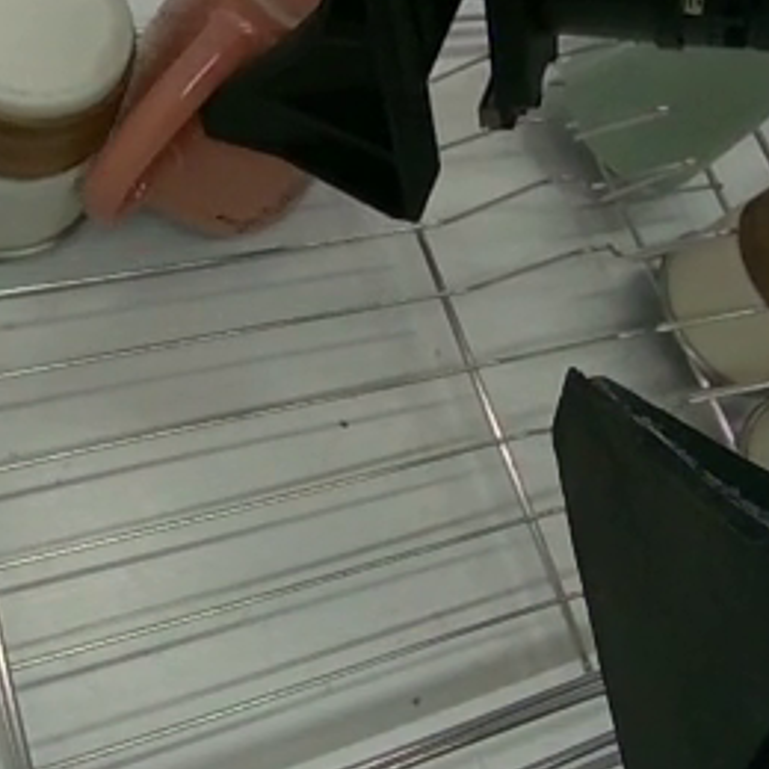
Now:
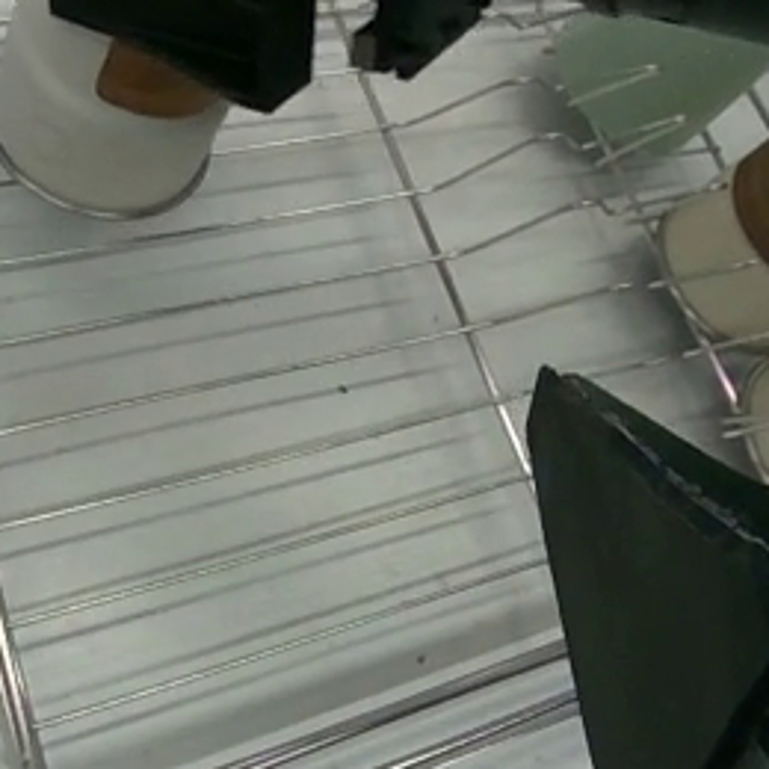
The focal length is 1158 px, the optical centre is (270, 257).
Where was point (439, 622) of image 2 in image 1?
[437, 664]
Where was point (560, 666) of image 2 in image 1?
[559, 715]
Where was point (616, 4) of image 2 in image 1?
moved
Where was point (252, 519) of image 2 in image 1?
[253, 556]
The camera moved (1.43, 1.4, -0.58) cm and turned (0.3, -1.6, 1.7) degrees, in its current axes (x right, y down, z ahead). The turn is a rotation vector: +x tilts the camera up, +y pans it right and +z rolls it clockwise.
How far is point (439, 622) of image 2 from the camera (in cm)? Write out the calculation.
In image 1: (437, 664)
Lens distortion: small
Without the rotation = (437, 664) rotated by (-0.3, 1.6, -1.7) degrees = (483, 667)
Disparity in y = 667 - 622 = 45 px
Pixels from centre = 667 - 257 = 410 px
Depth = (focal length * move down - pixels from centre * move ahead) / disparity = (1158 * 1.4 - 410 * (-0.58)) / 45 = (1621.2 - (-237.8)) / 45 = 1859 / 45 = 41.3 cm
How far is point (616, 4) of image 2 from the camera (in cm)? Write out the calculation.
In image 1: it moved, so can't triangulate
Depth ~ 24.5 cm
